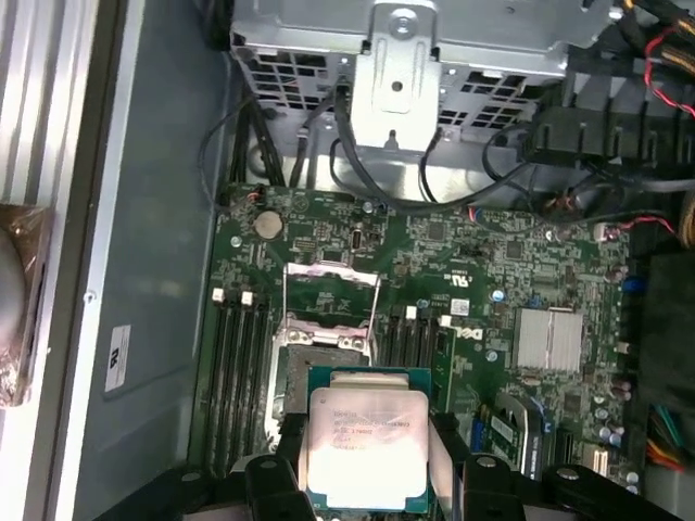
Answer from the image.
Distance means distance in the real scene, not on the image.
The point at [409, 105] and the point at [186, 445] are 27.5 cm apart.
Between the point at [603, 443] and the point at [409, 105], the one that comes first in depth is the point at [409, 105].
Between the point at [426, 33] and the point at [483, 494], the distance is 23.5 cm.
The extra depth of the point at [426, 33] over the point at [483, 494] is 14.6 cm.
